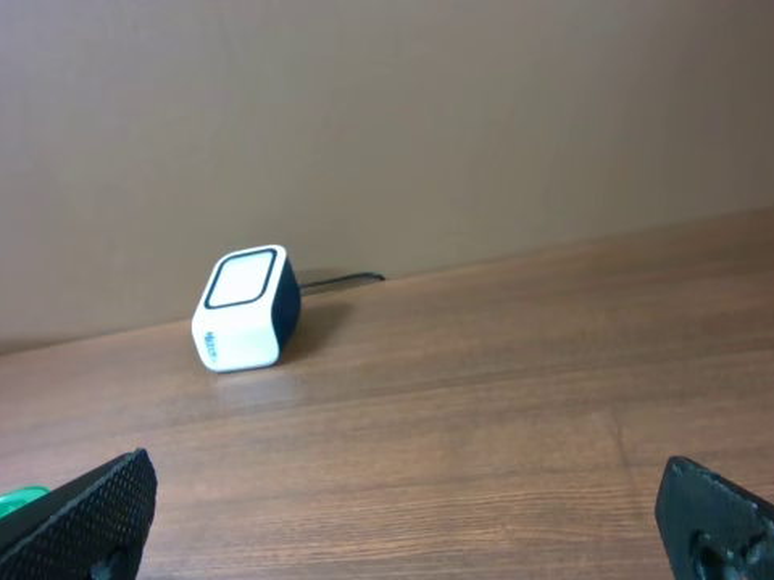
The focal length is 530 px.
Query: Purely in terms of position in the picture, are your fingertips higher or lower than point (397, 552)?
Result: The fingertips are higher in the picture.
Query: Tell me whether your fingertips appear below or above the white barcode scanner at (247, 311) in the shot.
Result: The fingertips appear below the white barcode scanner at (247, 311) in the shot.
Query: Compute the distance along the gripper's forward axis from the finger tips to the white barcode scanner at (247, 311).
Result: 38.2 centimeters along the approach axis.
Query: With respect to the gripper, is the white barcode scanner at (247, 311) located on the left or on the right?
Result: The answer is left.
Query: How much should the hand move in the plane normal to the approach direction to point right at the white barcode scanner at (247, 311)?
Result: The gripper should go 15.8 centimeters left and 16.2 centimeters down.
